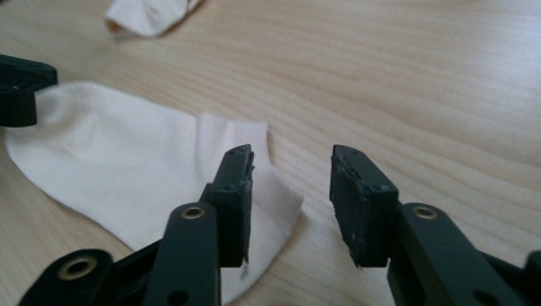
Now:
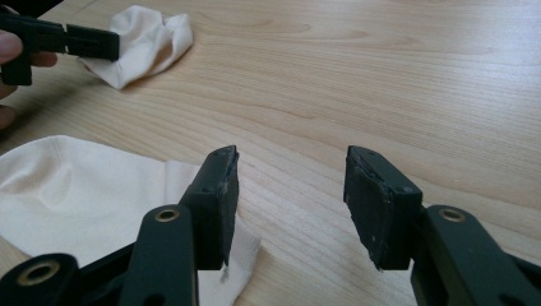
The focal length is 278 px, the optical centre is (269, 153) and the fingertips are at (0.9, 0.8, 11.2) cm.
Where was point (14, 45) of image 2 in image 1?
out of view
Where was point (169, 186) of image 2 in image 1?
[200, 140]
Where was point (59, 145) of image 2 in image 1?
[85, 94]
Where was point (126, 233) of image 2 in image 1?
[155, 186]
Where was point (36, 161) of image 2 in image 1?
[62, 108]
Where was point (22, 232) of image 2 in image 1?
[50, 178]
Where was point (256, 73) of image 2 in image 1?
[294, 29]
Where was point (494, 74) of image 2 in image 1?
out of view
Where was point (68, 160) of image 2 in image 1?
[94, 108]
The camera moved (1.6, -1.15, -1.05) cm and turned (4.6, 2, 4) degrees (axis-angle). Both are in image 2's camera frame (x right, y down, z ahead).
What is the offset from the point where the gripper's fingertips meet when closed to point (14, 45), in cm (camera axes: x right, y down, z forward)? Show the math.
In image 1: out of view, so can't triangulate
Estimated depth ≈ 20.9 cm
Right of the camera ≈ -19.3 cm
Down from the camera ≈ -8.2 cm
From the fingertips = (right, down, depth) − fingertips = (-19.3, -8.2, 20.9) − (0.9, 0.8, 11.2) = (-20.2, -9.0, 9.7) cm
Between the fingers? no
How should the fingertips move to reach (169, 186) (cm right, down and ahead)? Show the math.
In image 1: (200, 140)
Lens distortion: small
Without the rotation = (200, 140) rotated by (-4.6, -2, -4) degrees = (190, 168)
Disparity in x = 190 − 169 = 21 px
Pixels from centre = 190 − 269 = -79 px
Depth = (focal length × move right − pixels from centre × move ahead) ÷ disparity = (278 × 1.6 − (-79) × (-1.05)) ÷ 21 = (444.8 − 82.95) ÷ 21 = 361.85 ÷ 21 = 17.2 cm
Right of the camera = (x − centre x) × depth ÷ focal length = (169 − 269) × 17.2 ÷ 278 = -6.2 cm
Down from the camera = (y − centre y) × depth ÷ focal length = (186 − 153) × 17.2 ÷ 278 = 2.0 cm
From the fingertips = (right, down, depth) − fingertips = (-6.2, 2.0, 17.2) − (0.9, 0.8, 11.2) = (-7.1, 1.2, 6.0) cm
Between the fingers? no
